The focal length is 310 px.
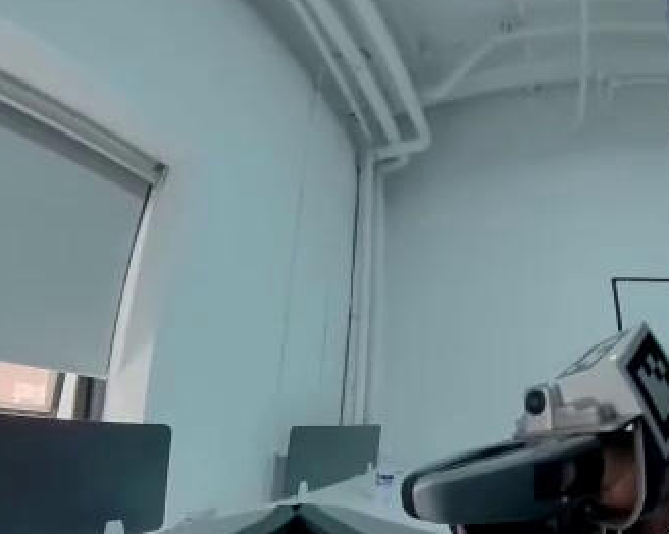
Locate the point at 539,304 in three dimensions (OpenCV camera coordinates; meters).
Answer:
(1.105, 0.148, 1.529)

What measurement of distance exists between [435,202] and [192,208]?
1.611m

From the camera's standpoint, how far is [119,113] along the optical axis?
0.773m

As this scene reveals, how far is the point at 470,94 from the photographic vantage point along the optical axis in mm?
2331

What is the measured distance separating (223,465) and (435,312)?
4.549ft

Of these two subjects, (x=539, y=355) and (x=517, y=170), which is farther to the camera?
(x=517, y=170)

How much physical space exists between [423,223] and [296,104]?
102.4cm

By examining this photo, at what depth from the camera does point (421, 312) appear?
69.42 inches

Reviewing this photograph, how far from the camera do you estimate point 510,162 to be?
197.9 centimetres

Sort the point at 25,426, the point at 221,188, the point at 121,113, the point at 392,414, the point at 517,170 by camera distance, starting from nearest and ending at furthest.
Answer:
the point at 25,426, the point at 121,113, the point at 221,188, the point at 392,414, the point at 517,170

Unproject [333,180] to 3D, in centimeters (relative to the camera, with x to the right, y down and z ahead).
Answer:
(-0.3, -48.6, 177.6)

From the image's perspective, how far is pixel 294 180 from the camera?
141.9 cm

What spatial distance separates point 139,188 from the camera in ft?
2.919

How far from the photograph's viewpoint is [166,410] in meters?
0.623

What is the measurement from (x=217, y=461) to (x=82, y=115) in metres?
1.082

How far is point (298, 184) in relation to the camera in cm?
143.9

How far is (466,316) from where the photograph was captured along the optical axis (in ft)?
5.431

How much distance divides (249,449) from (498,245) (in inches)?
67.09

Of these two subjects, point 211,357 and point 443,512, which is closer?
point 443,512

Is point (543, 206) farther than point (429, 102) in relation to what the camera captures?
No

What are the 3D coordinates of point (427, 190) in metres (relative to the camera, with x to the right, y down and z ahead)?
(0.620, -0.528, 2.126)

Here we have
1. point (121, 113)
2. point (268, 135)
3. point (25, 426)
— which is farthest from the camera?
point (268, 135)

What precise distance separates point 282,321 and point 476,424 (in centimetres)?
113.2
